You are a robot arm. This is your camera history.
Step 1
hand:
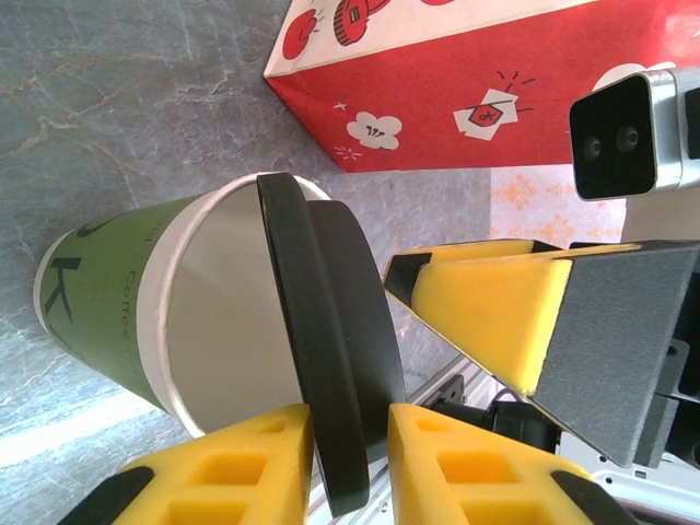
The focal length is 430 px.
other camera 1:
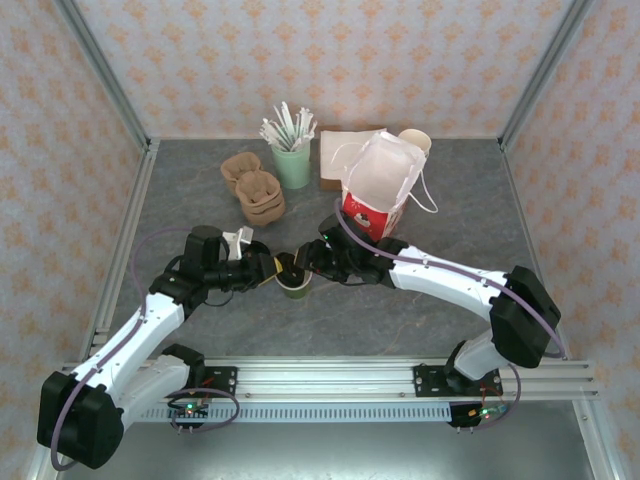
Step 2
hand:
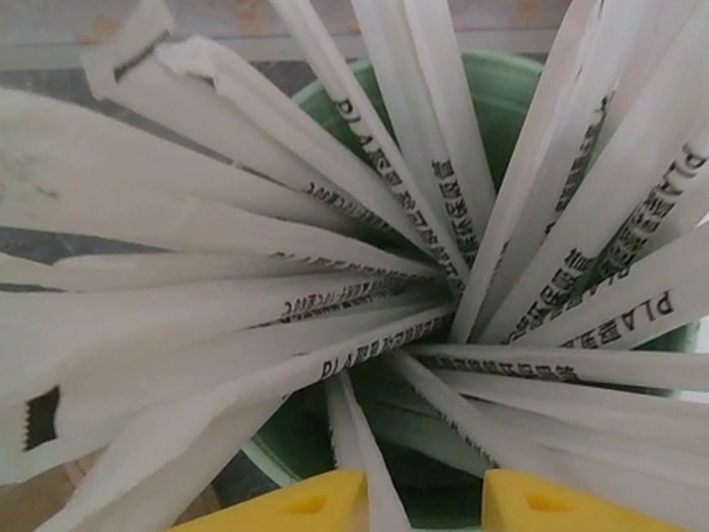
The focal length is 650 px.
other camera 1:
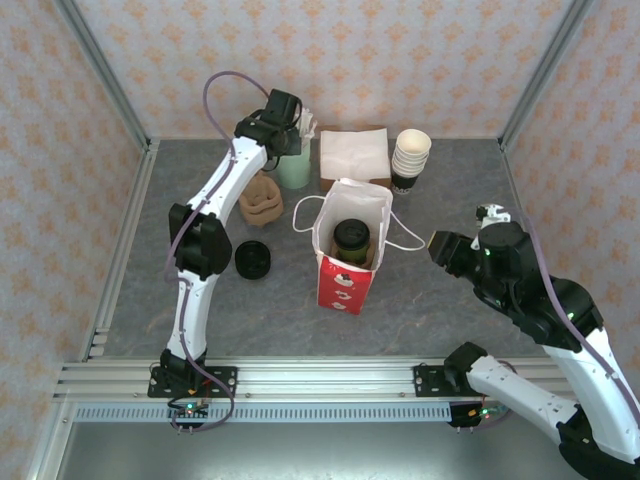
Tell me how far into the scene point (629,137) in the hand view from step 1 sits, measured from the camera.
15.1 cm
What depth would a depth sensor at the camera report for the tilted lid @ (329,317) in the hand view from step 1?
7.6 cm
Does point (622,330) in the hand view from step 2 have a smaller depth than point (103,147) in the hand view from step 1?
yes
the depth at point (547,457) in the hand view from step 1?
6.7 cm
